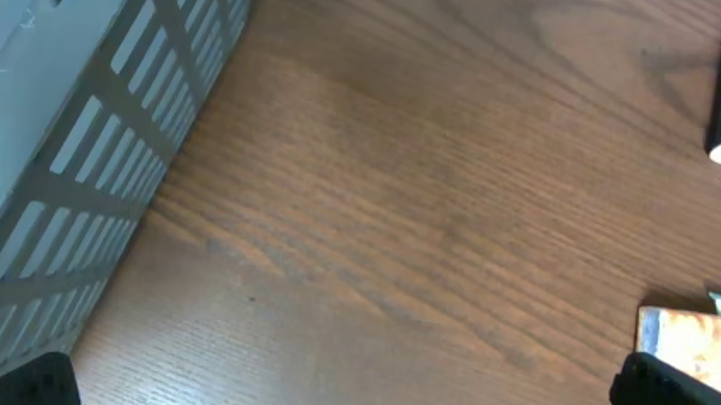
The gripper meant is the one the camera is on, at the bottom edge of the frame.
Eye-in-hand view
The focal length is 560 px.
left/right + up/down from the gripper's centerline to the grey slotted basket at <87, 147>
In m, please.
left by 0.083 / up by 0.004
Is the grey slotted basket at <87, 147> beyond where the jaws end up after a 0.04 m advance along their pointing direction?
yes
